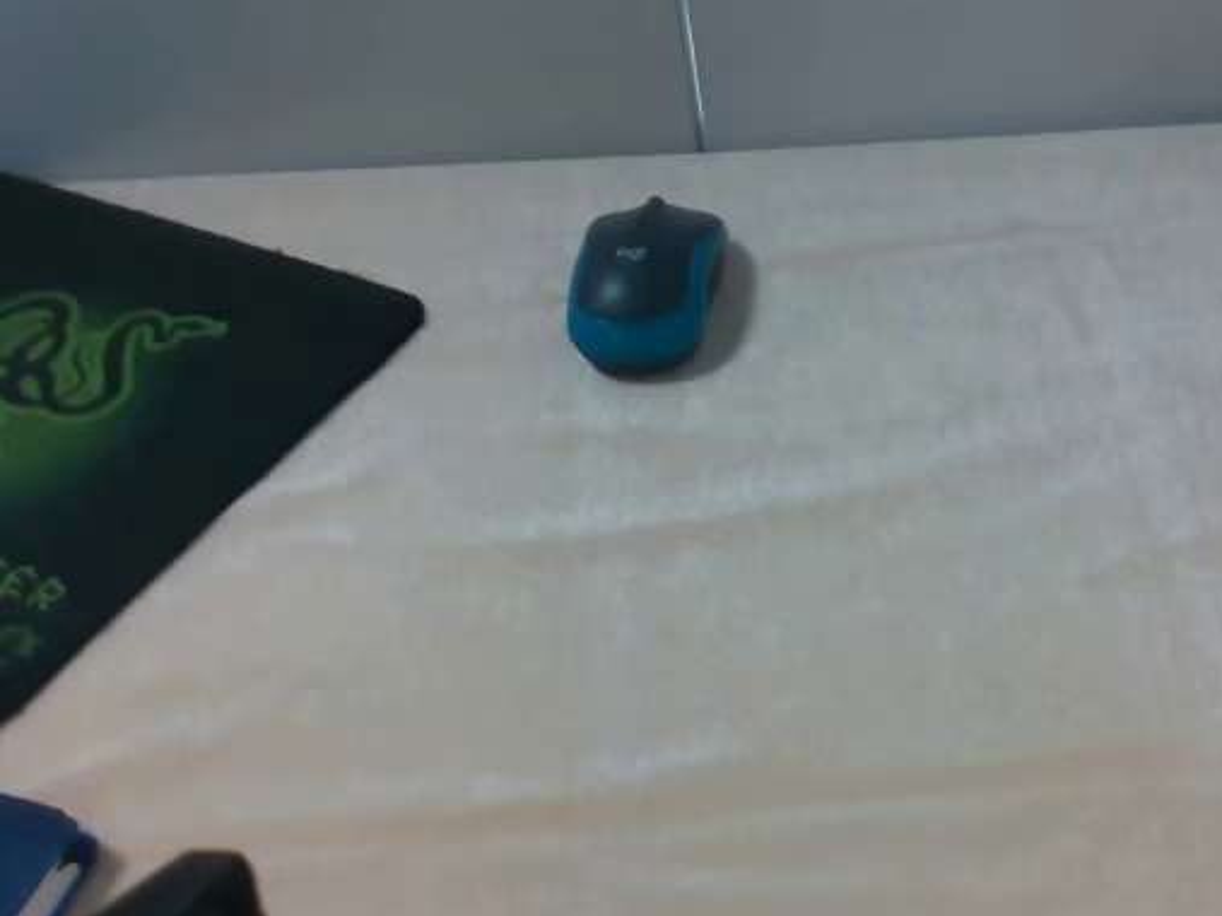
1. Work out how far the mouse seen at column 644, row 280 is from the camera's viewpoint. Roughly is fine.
It's about 55 centimetres away.
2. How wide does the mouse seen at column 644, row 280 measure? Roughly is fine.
It measures about 5 centimetres.
